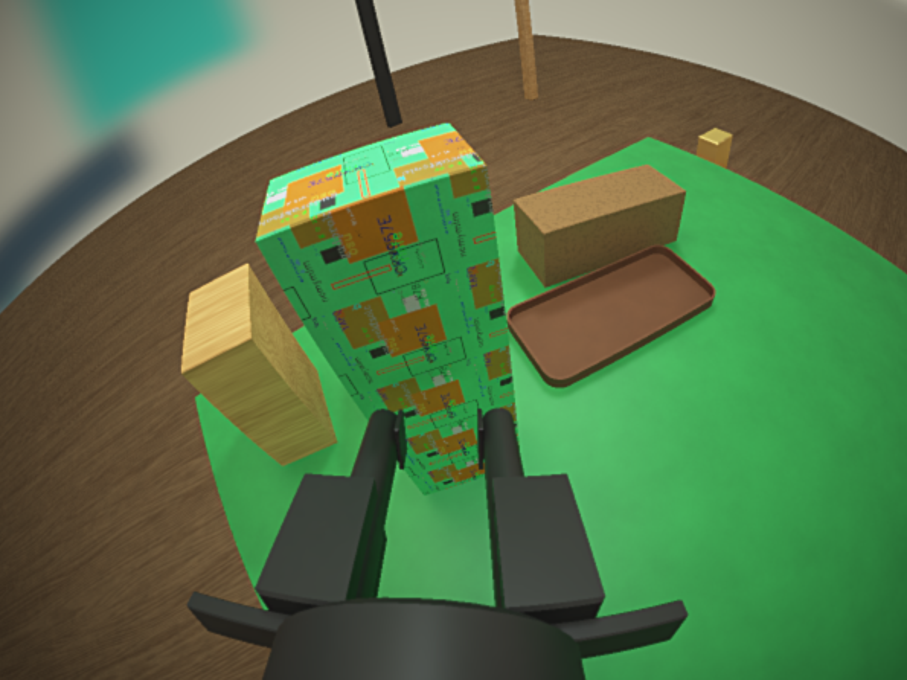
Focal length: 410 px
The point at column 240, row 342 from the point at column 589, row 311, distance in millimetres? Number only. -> 314
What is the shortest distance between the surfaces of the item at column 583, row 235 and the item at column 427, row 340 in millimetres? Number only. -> 157
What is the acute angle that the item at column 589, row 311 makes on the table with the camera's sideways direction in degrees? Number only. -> 22
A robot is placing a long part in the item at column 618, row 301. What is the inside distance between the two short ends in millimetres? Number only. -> 209
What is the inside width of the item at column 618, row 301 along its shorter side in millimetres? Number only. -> 95
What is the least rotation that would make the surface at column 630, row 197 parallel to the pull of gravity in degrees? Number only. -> 89
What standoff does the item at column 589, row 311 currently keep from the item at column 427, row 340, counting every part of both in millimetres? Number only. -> 50
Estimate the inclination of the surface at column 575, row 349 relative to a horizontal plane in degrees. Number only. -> 0
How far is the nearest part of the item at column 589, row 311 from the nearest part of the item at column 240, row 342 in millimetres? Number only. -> 189
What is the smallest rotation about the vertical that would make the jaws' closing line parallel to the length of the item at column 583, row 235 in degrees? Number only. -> 18
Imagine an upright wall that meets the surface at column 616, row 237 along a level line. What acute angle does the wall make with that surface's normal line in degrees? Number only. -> 90
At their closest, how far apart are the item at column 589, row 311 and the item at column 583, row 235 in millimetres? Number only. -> 6
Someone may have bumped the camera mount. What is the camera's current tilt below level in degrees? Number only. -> 49
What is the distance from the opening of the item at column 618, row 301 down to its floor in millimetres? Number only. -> 11
